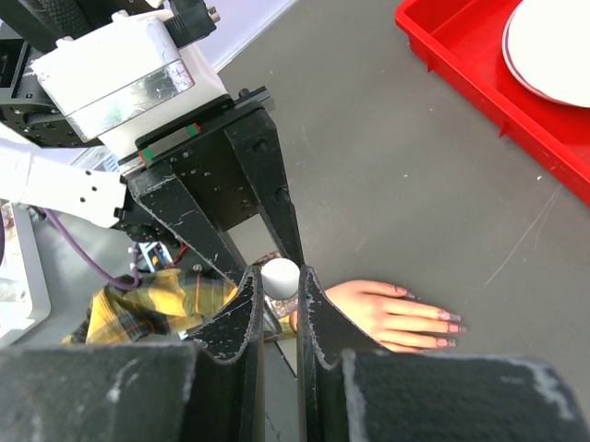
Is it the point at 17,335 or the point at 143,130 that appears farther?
the point at 17,335

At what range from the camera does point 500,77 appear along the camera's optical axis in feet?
1.639

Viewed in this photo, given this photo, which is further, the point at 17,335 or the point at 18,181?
the point at 17,335

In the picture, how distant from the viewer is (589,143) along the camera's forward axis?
43.9 centimetres

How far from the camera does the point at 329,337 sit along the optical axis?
3.15 inches

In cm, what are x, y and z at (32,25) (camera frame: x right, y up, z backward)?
(-13.1, 9.8, -17.9)

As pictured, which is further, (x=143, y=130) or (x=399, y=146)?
(x=399, y=146)

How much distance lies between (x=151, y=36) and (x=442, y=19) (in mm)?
558

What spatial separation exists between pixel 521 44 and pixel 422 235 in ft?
0.902

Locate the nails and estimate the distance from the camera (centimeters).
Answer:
(452, 326), 42.3 centimeters

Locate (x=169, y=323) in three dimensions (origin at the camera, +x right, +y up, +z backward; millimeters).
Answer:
(-192, -157, -550)

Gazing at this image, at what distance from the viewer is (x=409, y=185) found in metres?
0.504

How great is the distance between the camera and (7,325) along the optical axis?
2.108ft

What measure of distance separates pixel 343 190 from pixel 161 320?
1.113ft

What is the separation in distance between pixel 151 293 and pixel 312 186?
289 mm

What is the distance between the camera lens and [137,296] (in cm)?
53.8

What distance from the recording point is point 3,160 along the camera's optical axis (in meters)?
0.392

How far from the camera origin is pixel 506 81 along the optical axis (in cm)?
49.6
